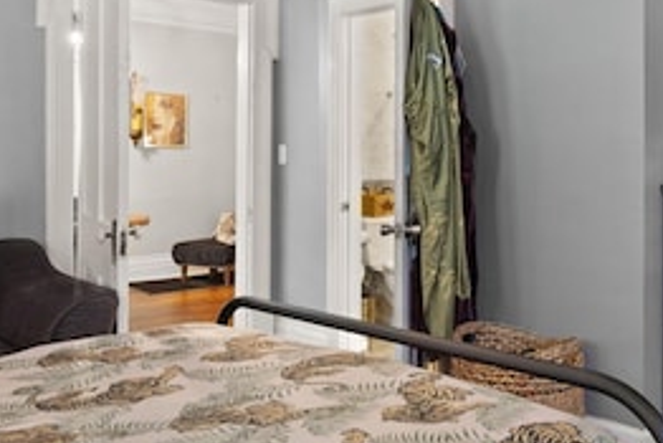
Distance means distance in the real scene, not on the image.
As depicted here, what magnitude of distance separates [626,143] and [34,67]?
8.49 feet

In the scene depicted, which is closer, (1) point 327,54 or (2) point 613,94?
(2) point 613,94

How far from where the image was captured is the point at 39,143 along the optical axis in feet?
11.7

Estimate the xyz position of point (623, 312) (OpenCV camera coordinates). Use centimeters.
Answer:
(108, 34, 259)

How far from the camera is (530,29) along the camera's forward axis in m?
2.82

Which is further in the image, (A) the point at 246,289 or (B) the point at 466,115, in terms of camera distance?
(A) the point at 246,289

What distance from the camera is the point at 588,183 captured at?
2666 mm

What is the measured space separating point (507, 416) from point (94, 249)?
238 centimetres

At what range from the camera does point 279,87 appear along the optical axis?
4243 mm

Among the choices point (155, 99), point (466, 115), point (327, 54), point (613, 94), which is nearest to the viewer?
point (613, 94)

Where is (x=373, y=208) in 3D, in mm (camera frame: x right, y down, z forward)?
(247, -75, 3957)

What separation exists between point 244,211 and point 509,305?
1805mm

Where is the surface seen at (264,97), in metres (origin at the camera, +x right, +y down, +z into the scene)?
(-0.34, -0.71, 4.23)

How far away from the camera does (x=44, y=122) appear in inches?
140

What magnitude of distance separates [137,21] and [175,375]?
5.83 meters

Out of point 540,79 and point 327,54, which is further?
point 327,54

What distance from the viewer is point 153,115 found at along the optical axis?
7.04 meters

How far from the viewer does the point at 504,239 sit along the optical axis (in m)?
3.01

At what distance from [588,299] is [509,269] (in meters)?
0.38

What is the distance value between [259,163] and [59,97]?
1.09m

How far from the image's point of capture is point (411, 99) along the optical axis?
109 inches

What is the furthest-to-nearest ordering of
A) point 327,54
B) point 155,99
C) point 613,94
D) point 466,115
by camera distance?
1. point 155,99
2. point 327,54
3. point 466,115
4. point 613,94

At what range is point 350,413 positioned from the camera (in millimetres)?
1276
